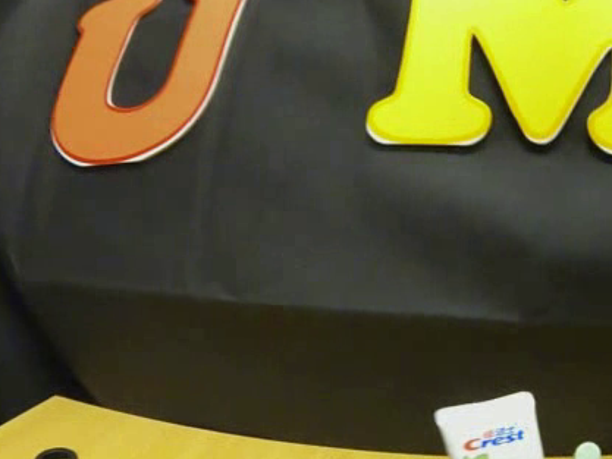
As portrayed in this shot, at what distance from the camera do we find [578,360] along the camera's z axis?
315mm

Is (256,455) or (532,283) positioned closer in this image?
(532,283)

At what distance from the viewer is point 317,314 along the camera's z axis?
0.39 metres

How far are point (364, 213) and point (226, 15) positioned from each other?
1.055ft

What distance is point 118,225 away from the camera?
1.568ft

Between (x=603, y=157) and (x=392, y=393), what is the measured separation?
0.30 m

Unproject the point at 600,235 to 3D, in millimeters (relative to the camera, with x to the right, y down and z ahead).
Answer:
(235, 0, 320)

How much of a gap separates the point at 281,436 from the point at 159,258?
22.5 centimetres

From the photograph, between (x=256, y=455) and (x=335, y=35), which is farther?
(x=335, y=35)

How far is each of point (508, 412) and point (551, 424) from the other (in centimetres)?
20.9

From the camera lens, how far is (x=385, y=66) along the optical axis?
0.42 m

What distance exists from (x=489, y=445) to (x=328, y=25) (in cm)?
44.5

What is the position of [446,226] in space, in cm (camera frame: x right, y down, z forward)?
(11.6, -0.3, 37.1)

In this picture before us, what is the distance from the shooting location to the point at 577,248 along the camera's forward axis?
0.33 m

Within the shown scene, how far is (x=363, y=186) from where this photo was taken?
0.41 meters

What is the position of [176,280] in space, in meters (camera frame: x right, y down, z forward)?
(-0.129, 0.050, 0.441)

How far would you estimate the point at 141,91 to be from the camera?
1.646ft

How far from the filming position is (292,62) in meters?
0.45

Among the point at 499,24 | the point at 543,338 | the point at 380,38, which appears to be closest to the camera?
the point at 543,338

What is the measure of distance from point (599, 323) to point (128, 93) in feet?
1.86

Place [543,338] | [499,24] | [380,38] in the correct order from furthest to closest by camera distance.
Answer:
[380,38], [499,24], [543,338]

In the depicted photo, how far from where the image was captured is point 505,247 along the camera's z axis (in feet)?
1.14
